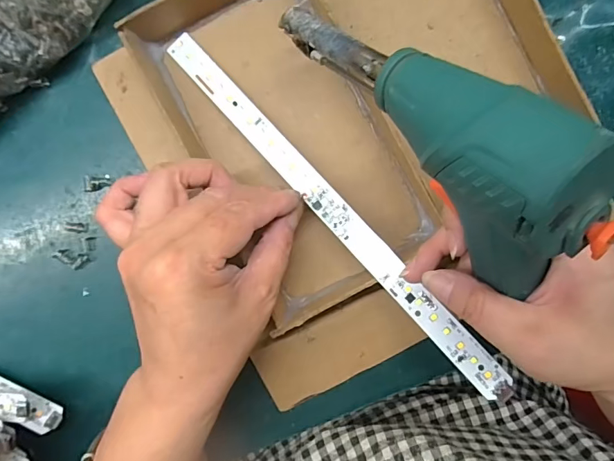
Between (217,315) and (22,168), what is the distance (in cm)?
19.3

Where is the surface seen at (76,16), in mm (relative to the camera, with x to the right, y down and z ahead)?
(-145, -136, 284)

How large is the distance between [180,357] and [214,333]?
0.019 m

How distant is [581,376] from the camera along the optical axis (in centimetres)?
18.6

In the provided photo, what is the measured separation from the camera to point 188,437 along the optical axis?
0.229 meters

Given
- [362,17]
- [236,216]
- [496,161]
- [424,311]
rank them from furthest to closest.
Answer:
[362,17]
[424,311]
[236,216]
[496,161]

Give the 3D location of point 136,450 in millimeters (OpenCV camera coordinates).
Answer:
(-86, 111, 231)

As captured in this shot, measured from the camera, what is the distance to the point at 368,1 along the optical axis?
10.76 inches

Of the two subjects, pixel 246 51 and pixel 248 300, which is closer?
pixel 248 300

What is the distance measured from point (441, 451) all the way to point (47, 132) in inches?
12.16

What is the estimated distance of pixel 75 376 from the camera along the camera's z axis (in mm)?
302

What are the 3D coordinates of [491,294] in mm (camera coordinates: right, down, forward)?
(87, 30, 199)

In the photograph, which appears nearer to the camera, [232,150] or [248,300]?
[248,300]

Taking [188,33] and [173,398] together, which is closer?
[173,398]

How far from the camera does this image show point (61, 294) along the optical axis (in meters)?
0.300

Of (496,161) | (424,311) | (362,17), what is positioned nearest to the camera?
(496,161)

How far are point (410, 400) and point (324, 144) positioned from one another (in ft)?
0.605

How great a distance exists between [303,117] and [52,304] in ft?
0.673

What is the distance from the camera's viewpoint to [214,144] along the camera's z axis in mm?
286

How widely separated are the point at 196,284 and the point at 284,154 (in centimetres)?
10.4

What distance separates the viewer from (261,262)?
23.6 centimetres

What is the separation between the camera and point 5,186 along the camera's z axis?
0.306 metres

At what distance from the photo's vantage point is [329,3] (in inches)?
10.81
